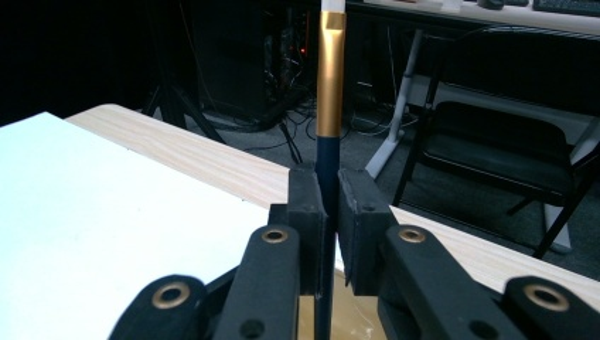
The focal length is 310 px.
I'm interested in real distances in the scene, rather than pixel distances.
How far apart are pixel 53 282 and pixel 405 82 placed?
4.728 feet

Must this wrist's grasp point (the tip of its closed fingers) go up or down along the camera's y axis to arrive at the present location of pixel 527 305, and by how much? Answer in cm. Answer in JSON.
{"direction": "down", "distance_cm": 1.7}

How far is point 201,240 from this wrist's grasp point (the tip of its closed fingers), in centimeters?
23.2

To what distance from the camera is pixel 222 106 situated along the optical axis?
65.82 inches

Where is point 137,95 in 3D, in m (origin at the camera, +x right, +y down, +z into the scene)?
(-0.791, -0.362, 1.501)

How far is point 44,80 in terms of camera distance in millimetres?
1111

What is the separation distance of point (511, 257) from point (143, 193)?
41.7 cm

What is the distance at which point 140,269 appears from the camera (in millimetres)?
278

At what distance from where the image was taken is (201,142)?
0.488m

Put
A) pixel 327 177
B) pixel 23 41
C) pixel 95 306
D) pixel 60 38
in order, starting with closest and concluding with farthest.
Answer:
pixel 327 177, pixel 95 306, pixel 23 41, pixel 60 38

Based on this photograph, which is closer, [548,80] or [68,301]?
[68,301]

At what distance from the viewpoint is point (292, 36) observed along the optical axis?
1.796 m

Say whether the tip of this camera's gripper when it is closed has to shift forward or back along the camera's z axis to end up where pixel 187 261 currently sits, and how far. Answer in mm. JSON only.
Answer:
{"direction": "forward", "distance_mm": 175}

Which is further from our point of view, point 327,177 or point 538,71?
point 538,71

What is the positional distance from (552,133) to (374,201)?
45.37 inches

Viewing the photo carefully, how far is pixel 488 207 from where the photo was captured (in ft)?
4.388

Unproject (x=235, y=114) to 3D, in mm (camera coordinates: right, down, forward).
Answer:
(-349, -303, 1683)

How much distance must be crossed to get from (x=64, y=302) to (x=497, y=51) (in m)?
0.836

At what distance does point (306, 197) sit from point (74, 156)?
0.448 m

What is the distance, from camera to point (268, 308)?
0.163 feet

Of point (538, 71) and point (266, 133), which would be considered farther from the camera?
point (266, 133)

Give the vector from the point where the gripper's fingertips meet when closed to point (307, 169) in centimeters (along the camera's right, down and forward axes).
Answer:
(-0.6, -0.7, -1.0)

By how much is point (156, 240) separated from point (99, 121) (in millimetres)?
334

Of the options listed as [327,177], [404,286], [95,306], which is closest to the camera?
[404,286]

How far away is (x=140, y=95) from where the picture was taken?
1513mm

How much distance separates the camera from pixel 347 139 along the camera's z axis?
1712 millimetres

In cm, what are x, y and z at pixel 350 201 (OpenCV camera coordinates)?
(1.3, 0.9, 8.1)
